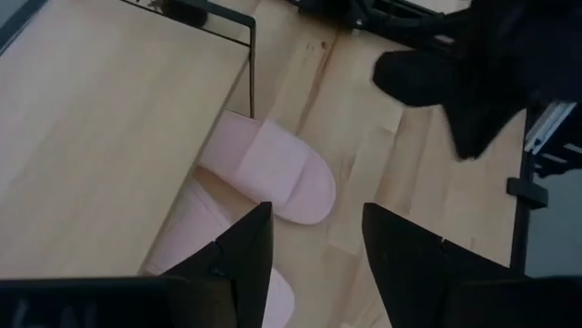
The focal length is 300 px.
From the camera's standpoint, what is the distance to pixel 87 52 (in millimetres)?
274

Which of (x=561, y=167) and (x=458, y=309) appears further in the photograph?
(x=561, y=167)

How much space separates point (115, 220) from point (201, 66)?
0.154 metres

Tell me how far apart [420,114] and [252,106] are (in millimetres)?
263

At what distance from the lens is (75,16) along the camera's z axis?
284mm

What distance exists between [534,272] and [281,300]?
351mm

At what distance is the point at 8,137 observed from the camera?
0.243m

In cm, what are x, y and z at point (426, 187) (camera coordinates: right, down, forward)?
(19.5, 3.4, 43.0)

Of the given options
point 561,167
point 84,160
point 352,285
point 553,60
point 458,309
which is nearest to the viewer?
point 458,309

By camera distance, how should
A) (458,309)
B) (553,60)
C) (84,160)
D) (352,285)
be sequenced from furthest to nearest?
1. (352,285)
2. (84,160)
3. (553,60)
4. (458,309)

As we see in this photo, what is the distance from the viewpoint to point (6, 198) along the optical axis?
0.228 meters

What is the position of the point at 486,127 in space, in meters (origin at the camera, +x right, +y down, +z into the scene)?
(0.160, -0.030, 0.244)

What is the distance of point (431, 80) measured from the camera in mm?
226

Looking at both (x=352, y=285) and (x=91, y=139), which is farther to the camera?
(x=352, y=285)

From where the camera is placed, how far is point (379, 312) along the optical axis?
371 millimetres

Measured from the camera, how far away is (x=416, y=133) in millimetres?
458

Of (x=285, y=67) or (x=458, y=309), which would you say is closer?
(x=458, y=309)

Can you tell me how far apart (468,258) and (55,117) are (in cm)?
30.9

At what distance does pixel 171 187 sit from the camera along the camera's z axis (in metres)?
0.248

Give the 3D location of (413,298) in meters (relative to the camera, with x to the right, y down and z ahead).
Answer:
(0.029, 0.032, 0.070)

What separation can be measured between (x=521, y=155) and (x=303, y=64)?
1.225 feet

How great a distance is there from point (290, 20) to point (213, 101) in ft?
0.991

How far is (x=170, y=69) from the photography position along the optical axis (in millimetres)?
278
